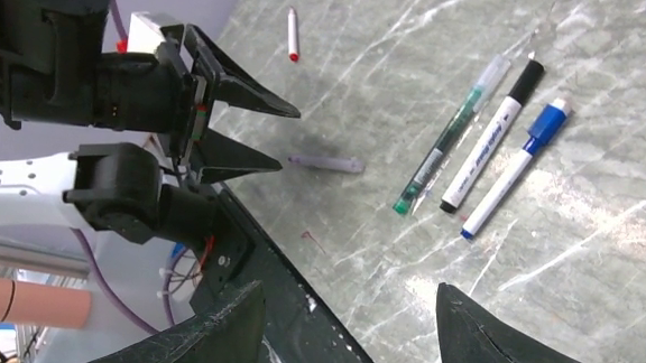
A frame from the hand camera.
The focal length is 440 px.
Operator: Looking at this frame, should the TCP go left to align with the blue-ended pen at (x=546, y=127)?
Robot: No
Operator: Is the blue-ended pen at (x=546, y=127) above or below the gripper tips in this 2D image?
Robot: Above.
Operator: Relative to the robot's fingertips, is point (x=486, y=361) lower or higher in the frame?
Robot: Lower.
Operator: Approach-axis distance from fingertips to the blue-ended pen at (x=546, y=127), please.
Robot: 160 mm.
